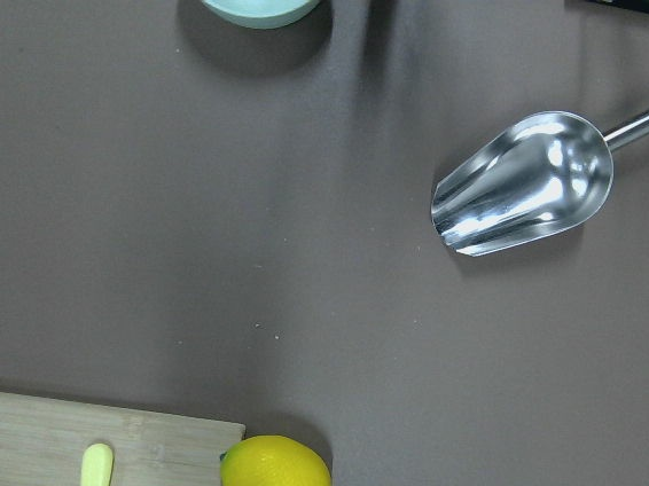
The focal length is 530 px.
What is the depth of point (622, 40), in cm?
48.5
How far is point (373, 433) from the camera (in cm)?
44.4
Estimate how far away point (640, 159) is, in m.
0.477
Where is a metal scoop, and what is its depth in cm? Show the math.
Location: (539, 180)
Opposite edges: (549, 113), (597, 210)
Apparent size = sqrt((597 - 549)**2 + (210 - 113)**2) = 108 px
Physical size ~ 8.8 cm
Depth = focal length * physical size / apparent size = 530 * 8.8 / 108 = 43.2 cm
